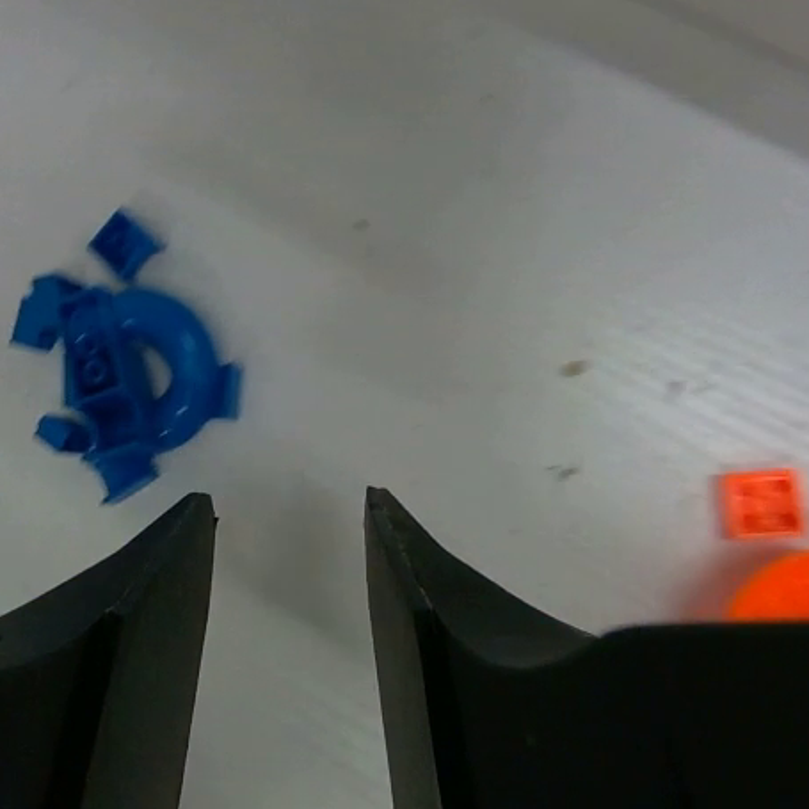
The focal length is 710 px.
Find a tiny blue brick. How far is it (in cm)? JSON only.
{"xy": [125, 242], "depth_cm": 20.8}
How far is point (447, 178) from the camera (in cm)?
19.5
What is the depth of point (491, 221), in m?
0.191
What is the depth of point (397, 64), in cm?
20.1
